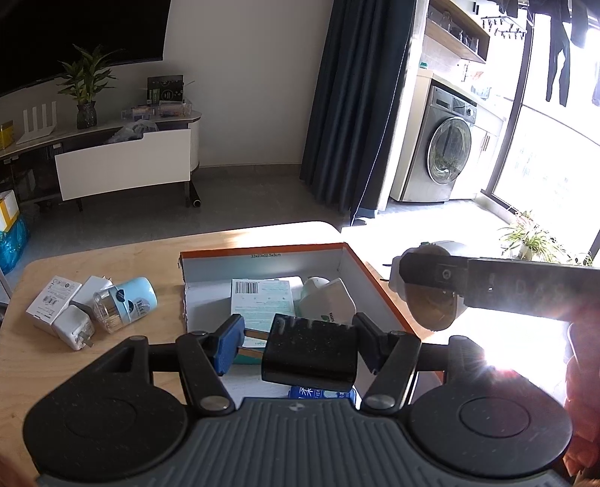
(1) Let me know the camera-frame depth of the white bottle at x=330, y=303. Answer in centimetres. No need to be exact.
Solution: 29 cm, roughly.
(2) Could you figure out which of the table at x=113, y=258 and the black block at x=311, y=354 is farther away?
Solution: The more distant is the table.
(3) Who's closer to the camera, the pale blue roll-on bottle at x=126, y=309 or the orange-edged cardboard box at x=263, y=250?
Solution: Looks like the pale blue roll-on bottle.
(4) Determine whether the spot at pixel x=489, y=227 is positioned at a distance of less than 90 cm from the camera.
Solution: Nope.
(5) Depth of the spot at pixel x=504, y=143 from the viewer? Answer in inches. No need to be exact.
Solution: Close to 73 in.
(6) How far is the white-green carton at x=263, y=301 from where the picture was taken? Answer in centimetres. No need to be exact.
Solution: I'd say 30 cm.
